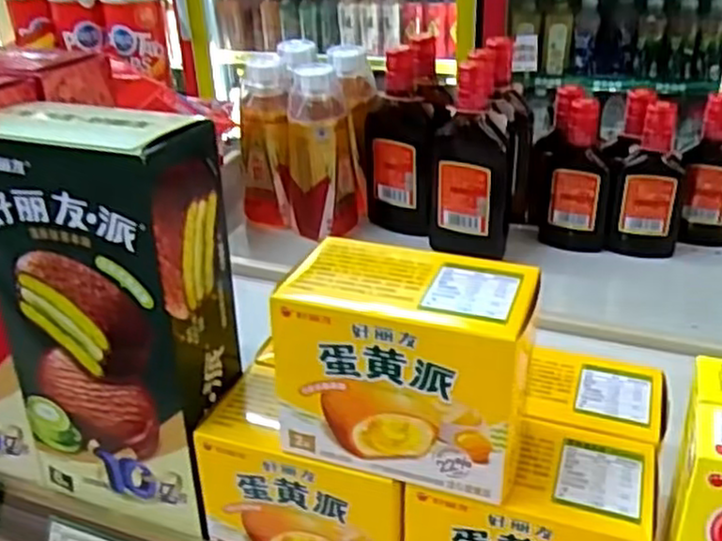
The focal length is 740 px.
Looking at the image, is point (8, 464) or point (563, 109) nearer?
point (8, 464)

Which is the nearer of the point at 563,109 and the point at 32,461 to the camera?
the point at 32,461

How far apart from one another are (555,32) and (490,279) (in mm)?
1850

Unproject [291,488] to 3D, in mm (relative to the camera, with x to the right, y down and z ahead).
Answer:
(-34, 106, 364)

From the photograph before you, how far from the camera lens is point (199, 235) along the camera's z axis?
0.36 meters

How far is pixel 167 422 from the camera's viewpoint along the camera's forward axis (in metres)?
0.37

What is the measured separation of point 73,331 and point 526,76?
1782 mm

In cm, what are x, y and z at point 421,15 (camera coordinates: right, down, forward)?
(17.1, -72.8, 210.1)

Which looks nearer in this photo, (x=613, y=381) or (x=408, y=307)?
(x=408, y=307)

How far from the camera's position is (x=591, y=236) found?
30.97 inches

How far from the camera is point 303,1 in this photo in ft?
7.38

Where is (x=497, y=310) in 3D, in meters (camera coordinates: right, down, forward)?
(0.055, 0.016, 0.305)

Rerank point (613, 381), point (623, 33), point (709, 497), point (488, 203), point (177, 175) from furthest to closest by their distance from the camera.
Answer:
1. point (623, 33)
2. point (488, 203)
3. point (613, 381)
4. point (177, 175)
5. point (709, 497)

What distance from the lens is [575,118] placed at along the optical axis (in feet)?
2.39

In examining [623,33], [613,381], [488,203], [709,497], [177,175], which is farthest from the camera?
[623,33]

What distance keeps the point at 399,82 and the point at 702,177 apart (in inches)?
12.62

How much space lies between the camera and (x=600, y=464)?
0.35 m

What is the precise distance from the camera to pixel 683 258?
0.79 m

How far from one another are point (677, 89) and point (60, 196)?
194.3cm

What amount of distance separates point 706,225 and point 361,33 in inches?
63.10

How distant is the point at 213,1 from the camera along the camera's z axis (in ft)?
7.56

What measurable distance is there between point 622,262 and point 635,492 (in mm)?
500

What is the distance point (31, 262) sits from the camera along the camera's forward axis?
360 mm
